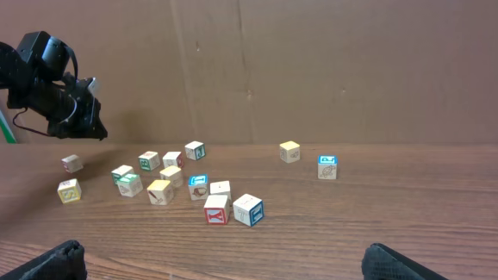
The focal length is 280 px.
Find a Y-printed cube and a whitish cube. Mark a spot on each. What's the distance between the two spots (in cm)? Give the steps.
Y-printed cube: pixel (248, 203), depth ≈ 38.7 cm
Whitish cube: pixel (69, 190), depth ≈ 50.5 cm
Offset in the image plane ≈ 31.8 cm
Depth offset = 50.5 - 38.7 = 11.8 cm
Straight-line distance = √(offset in the image plane² + depth offset²) = √(31.8² + 11.8²) = 33.9 cm
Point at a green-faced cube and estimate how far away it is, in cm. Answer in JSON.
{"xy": [195, 149], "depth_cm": 59.7}
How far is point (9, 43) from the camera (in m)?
0.78
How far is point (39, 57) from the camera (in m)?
0.45
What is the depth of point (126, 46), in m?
0.65
